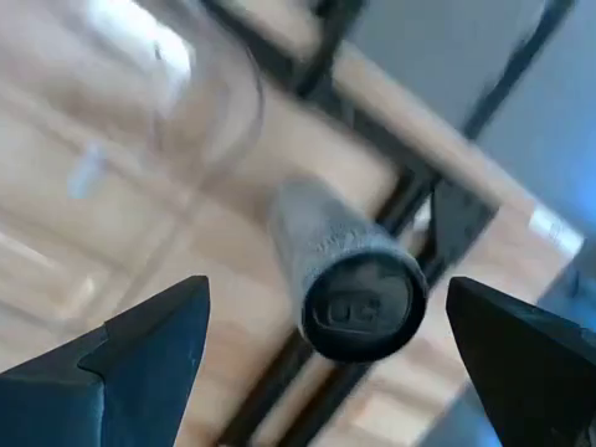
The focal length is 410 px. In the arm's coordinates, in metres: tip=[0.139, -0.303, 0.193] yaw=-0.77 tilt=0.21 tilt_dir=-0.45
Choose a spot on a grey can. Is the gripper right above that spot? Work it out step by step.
Grey can: at (347, 284)
Spot straight below the gripper: (252, 173)
Error right in the picture ≈ 0.021 m
Error up in the picture ≈ -0.020 m
Picture right, in the arm's axes = (cos(yaw), sin(yaw)) = (cos(-0.77), sin(-0.77)) = (0.718, -0.696)
Picture up, in the arm's axes = (-sin(yaw), cos(yaw)) = (0.696, 0.718)
Move = error right × picture right + error up × picture up = 0.021 × (0.718, -0.696) + (-0.020) × (0.696, 0.718) = (0.001, -0.029) m
Target = tip + move = (0.139, -0.303) + (0.001, -0.029) = (0.140, -0.332) m
Distance to move = √(0.001² + (-0.029)²) = 0.029 m
Lined up (within 0.02 m)? 0.029 ≥ 0.02, so no
